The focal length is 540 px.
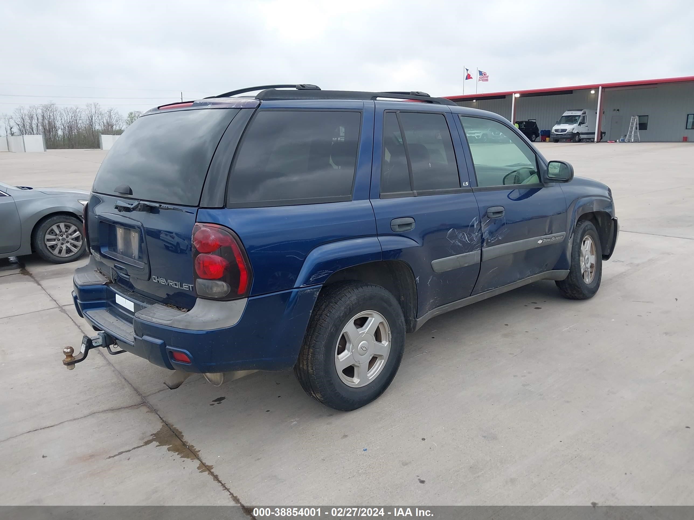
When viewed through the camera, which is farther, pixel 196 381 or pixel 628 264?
pixel 628 264

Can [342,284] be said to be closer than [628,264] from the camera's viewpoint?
Yes

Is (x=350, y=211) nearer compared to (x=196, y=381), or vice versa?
(x=350, y=211)

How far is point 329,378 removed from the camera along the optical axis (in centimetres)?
309

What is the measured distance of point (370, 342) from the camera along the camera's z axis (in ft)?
10.8

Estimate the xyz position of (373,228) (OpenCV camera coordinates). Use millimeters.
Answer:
(158, -190, 3217)

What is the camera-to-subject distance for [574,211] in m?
4.85

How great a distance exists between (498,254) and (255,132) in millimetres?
2142

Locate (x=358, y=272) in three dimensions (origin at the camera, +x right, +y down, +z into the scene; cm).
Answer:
(7, 8, 336)

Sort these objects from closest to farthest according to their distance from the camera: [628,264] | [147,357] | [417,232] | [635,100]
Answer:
[147,357] → [417,232] → [628,264] → [635,100]

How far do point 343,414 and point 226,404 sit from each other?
0.78 metres

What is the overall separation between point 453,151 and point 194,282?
2.14m

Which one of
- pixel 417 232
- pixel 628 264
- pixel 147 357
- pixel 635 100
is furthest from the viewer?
pixel 635 100

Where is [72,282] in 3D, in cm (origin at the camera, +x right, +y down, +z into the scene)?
(-314, 26, 618)

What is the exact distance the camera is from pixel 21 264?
7348mm

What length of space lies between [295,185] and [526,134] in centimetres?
4035

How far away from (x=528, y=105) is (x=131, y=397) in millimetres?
48594

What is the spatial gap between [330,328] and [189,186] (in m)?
1.08

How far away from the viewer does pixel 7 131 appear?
237 feet

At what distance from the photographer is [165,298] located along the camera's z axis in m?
2.96

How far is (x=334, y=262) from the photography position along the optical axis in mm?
2992

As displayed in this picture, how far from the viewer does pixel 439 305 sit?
384 cm

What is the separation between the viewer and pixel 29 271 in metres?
6.91
